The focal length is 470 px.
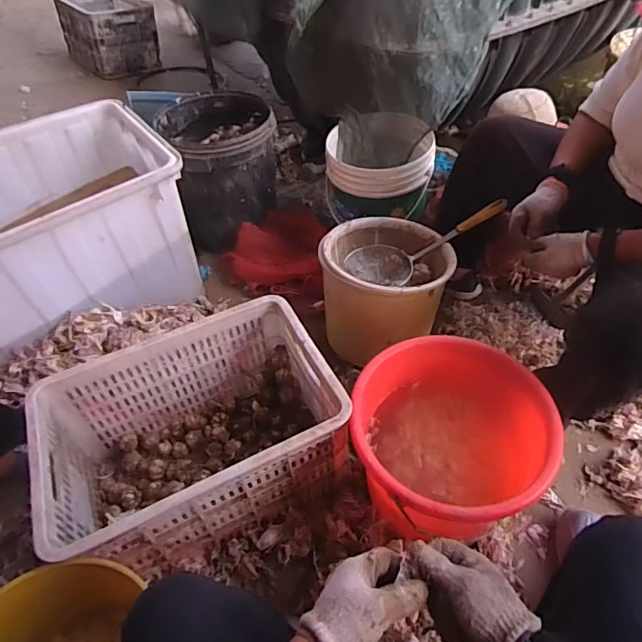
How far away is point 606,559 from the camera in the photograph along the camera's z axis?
0.499 meters

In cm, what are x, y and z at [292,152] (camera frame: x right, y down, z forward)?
(-12.0, -70.5, 197.6)

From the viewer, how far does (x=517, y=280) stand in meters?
1.386

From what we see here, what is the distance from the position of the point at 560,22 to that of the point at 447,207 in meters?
0.852

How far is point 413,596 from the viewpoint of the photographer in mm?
491

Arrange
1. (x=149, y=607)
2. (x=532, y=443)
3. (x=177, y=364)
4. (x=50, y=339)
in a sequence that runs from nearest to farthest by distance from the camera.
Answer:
(x=149, y=607) → (x=532, y=443) → (x=177, y=364) → (x=50, y=339)

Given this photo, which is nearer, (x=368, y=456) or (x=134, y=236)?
(x=368, y=456)

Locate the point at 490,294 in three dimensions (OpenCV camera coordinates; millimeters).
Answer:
(510, -79, 1424)

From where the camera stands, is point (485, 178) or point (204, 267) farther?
point (204, 267)

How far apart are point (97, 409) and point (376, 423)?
1.904 feet

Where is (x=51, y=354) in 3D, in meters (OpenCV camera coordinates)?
(-0.628, 0.078, 1.105)

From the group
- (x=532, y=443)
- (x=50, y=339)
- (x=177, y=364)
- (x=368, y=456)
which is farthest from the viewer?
(x=50, y=339)

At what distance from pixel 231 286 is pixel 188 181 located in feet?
1.115

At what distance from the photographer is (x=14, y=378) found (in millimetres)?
1106

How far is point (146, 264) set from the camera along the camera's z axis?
4.095 feet

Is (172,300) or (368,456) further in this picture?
(172,300)

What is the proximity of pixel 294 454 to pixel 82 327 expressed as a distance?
641 mm

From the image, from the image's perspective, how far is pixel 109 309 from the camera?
119.9 centimetres

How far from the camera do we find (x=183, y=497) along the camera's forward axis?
735 millimetres

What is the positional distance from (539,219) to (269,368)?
2.211ft

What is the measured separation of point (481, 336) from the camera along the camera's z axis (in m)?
1.240

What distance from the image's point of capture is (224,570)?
91.0 centimetres

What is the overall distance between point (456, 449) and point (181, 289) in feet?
2.857
